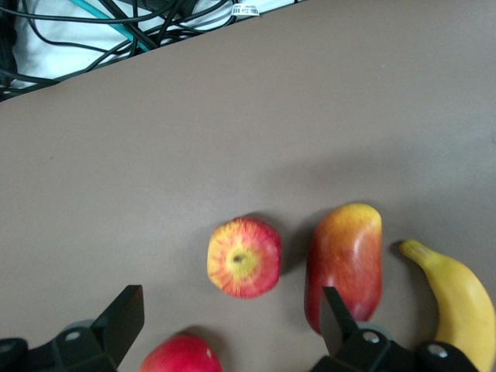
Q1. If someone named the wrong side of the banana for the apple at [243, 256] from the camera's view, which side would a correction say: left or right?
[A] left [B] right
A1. A

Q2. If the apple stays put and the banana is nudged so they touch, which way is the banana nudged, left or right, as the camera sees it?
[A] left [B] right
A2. A

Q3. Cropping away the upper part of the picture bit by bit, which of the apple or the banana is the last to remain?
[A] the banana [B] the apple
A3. A

